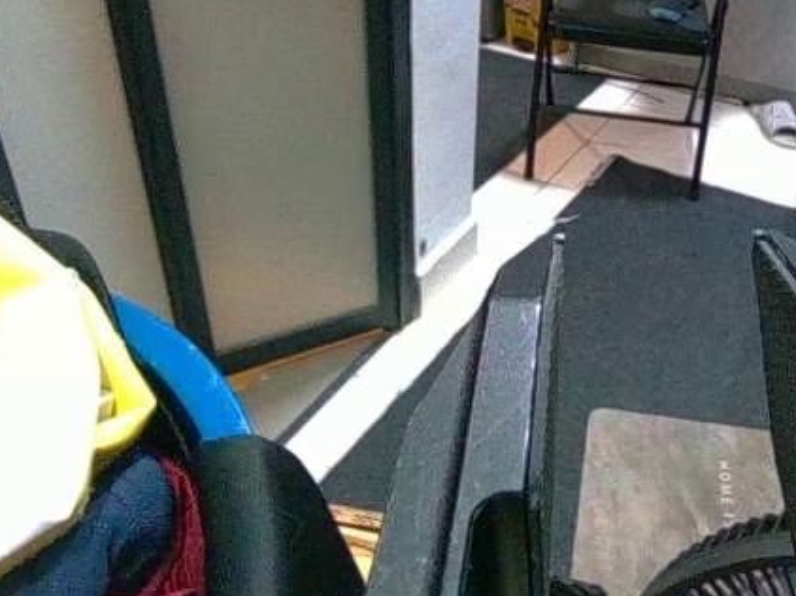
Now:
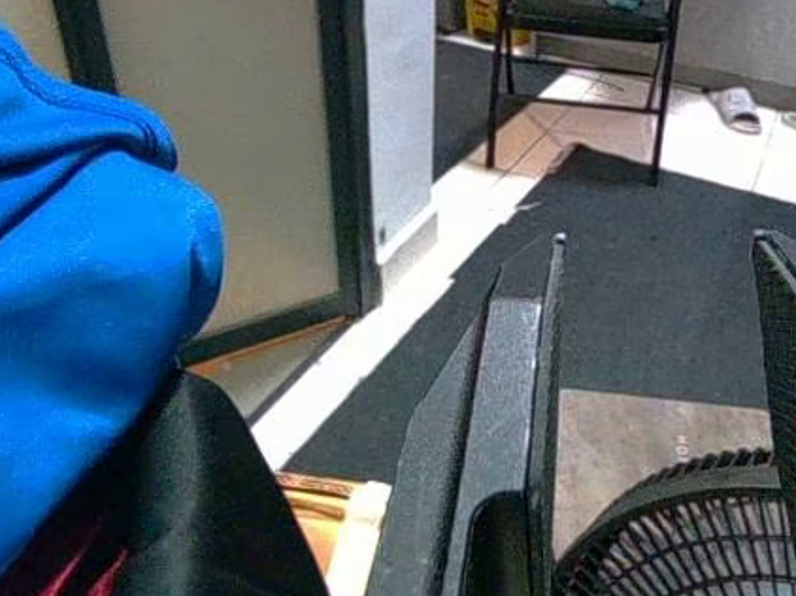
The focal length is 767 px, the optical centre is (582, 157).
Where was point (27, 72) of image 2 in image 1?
moved
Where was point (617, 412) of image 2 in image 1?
[658, 434]
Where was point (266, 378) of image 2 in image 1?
[305, 390]
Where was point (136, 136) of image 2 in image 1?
moved
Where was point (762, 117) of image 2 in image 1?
out of view
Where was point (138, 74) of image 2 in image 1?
[187, 81]
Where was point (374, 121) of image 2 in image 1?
[417, 132]
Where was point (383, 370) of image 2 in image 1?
[421, 385]
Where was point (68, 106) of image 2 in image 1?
moved
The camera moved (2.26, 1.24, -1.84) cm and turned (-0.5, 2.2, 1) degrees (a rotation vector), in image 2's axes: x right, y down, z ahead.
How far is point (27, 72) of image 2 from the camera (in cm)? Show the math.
In image 1: it moved, so can't triangulate
Depth by eye ≈ 24.2 cm
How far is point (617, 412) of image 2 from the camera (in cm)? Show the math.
In image 1: (658, 434)
Lens distortion: small
Without the rotation = (658, 434) rotated by (0.5, -2.2, -1) degrees = (633, 424)
Parallax in x = 633 − 617 = 16 px
Pixels from centre = 633 − 582 = 51 px
Depth = (focal length × move right − pixels from centre × move ahead) / parallax = (767 × 2.26 − 51 × (-1.84)) / 16 = (1733.42 − (-93.84)) / 16 = 1827.26 / 16 = 114.2 cm
